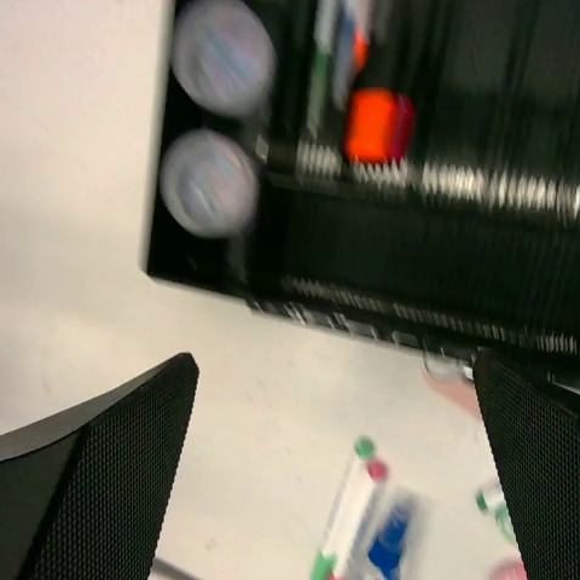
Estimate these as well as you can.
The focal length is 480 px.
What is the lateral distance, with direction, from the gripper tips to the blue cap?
Right 3.4 centimeters.
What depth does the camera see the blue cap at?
Roughly 34.0 centimeters.
